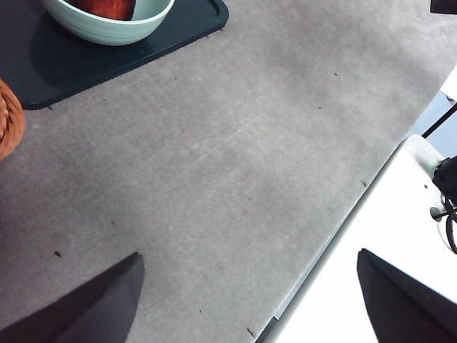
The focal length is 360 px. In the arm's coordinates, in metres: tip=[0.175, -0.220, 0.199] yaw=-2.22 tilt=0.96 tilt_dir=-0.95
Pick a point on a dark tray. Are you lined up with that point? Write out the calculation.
Dark tray: pixel (46, 63)
Where the gripper would land if lowered vertically: (159, 331)
Gap right in the picture: about -0.127 m
Gap up in the picture: about 0.202 m
Picture right, in the arm's axes = (cos(yaw), sin(yaw)) = (cos(-2.22), sin(-2.22)) = (-0.605, -0.797)
Picture up, in the arm's axes = (-sin(yaw), cos(yaw)) = (0.797, -0.605)
Move = gap right * picture right + gap up * picture up = -0.127 * (-0.605, -0.797) + 0.202 * (0.797, -0.605) = (0.238, -0.021) m
New position = tip + move = (0.175, -0.220) + (0.238, -0.021) = (0.413, -0.241) m
Length of the move = sqrt(0.238^2 + (-0.021)^2) = 0.239 m
Lined up (within 0.02 m)? 0.239 >= 0.02, so no
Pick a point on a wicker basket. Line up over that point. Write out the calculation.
Wicker basket: pixel (9, 122)
Where the gripper would land if lowered vertically: (159, 331)
Gap right in the picture: about -0.118 m
Gap up in the picture: about 0.103 m
Picture right, in the arm's axes = (cos(yaw), sin(yaw)) = (cos(-2.22), sin(-2.22)) = (-0.605, -0.797)
Picture up, in the arm's axes = (-sin(yaw), cos(yaw)) = (0.797, -0.605)
Move = gap right * picture right + gap up * picture up = -0.118 * (-0.605, -0.797) + 0.103 * (0.797, -0.605) = (0.153, 0.032) m
New position = tip + move = (0.175, -0.220) + (0.153, 0.032) = (0.328, -0.188) m
Length of the move = sqrt(0.153^2 + 0.032^2) = 0.156 m
Lined up before the move (within 0.02 m)? 0.156 >= 0.02, so no
